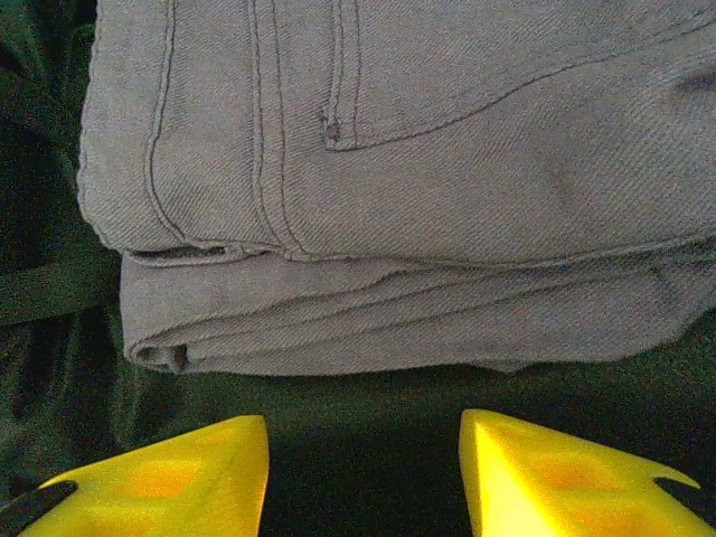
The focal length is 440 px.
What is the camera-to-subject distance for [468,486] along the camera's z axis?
0.292 feet

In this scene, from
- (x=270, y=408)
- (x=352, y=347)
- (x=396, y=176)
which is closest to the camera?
(x=396, y=176)

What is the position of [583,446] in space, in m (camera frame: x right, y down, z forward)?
(0.038, 0.030, 0.073)

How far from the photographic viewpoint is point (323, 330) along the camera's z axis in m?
0.131

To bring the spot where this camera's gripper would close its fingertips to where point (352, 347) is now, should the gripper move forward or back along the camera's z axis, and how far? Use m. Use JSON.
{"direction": "forward", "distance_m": 0.041}

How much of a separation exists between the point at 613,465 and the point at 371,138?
86 mm

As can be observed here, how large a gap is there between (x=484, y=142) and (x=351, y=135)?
33 millimetres

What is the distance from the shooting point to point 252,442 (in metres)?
0.082

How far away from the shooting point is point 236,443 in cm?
7.7

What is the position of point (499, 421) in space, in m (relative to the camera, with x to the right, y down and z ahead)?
(0.027, 0.030, 0.084)

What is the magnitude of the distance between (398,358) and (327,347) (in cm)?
2.3

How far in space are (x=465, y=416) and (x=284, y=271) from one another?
0.201 feet

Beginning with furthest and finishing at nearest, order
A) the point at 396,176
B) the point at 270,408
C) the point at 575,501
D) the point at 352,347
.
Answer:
the point at 270,408 → the point at 352,347 → the point at 396,176 → the point at 575,501

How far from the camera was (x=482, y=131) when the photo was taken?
106mm

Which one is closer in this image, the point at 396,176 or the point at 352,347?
the point at 396,176

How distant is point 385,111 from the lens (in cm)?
11.1

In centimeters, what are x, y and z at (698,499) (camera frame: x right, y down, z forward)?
(4.5, 3.1, 5.8)

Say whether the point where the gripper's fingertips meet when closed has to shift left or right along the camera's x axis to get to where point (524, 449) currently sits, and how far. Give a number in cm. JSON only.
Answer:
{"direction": "right", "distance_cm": 2.7}

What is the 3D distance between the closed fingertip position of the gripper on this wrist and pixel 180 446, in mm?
37

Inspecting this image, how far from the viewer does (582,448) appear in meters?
0.072

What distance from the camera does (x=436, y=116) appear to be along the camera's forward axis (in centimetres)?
10.7

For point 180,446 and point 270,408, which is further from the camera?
point 270,408

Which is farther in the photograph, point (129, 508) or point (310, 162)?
point (310, 162)

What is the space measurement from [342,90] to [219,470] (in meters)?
0.092

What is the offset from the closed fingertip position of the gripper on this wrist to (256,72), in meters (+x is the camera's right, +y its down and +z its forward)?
(-0.030, -0.091, 0.029)

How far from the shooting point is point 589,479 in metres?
0.070
